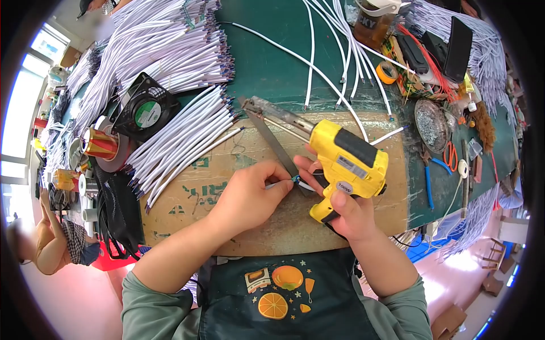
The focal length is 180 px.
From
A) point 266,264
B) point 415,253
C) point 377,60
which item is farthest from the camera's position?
point 415,253

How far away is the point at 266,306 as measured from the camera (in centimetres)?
17.9

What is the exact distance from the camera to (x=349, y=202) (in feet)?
0.55

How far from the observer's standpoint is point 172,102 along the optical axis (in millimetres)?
318

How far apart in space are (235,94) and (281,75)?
10.4 centimetres

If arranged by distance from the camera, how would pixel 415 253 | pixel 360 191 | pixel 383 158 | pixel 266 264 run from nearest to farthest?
pixel 383 158 < pixel 360 191 < pixel 266 264 < pixel 415 253

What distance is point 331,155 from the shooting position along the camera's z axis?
0.527 feet

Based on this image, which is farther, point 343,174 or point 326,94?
point 326,94

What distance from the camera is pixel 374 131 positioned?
298 millimetres

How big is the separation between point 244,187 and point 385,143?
0.946 feet

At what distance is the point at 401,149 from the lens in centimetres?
29.2

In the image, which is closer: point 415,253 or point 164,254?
point 164,254

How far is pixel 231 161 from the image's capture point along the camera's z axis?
1.036 ft

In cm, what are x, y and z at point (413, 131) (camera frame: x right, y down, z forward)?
(33.5, -9.0, 29.4)

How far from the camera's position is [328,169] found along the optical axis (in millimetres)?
176

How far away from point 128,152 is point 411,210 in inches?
25.26

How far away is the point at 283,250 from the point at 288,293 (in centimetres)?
9.5

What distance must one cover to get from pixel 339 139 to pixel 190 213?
298mm

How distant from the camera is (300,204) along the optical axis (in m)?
0.30

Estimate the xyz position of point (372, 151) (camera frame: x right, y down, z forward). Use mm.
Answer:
(96, -17, 140)

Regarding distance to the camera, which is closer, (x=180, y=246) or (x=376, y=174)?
(x=376, y=174)

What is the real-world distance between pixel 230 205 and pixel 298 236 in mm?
151

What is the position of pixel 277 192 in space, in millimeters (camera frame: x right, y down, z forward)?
(13, 30, 237)
